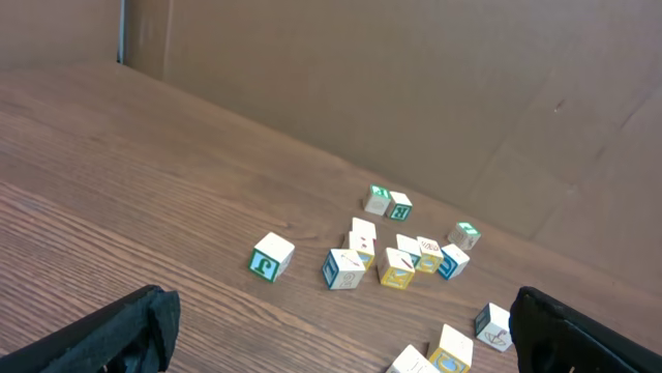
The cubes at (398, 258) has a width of 40 millimetres.
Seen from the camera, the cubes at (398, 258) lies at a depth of 372 millimetres.
